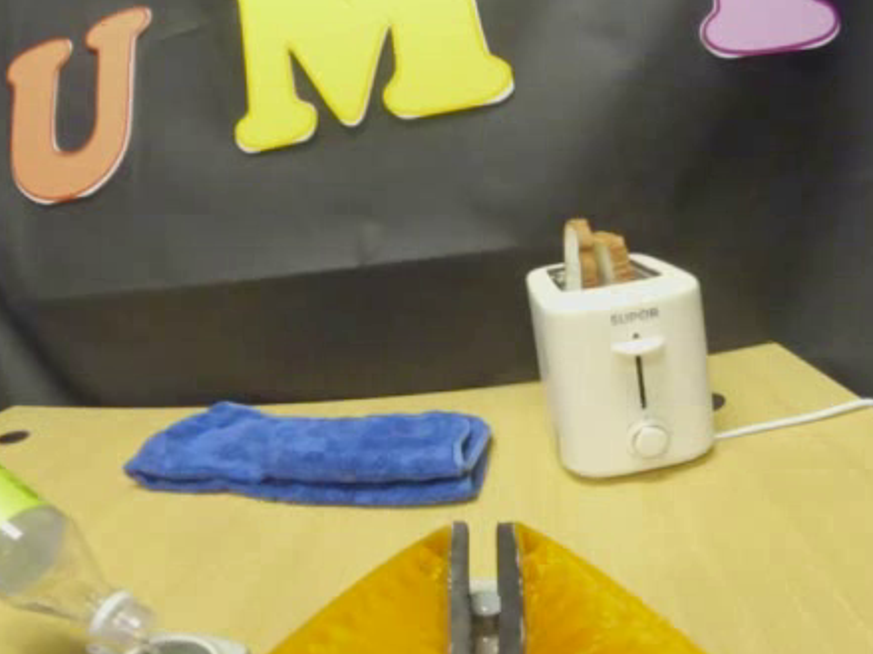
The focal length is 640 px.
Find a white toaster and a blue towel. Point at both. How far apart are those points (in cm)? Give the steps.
White toaster: at (619, 332), depth ≈ 43.5 cm
Blue towel: at (231, 452), depth ≈ 51.7 cm
Difference in the image plane ≈ 35.5 cm
Depth difference = 51.7 - 43.5 = 8.2 cm
Total distance = sqrt(difference in the image plane^2 + depth difference^2) = sqrt(35.5^2 + 8.2^2) = 36.4 cm
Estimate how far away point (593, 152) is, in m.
0.652
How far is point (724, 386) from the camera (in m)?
0.591
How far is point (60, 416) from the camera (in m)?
0.732
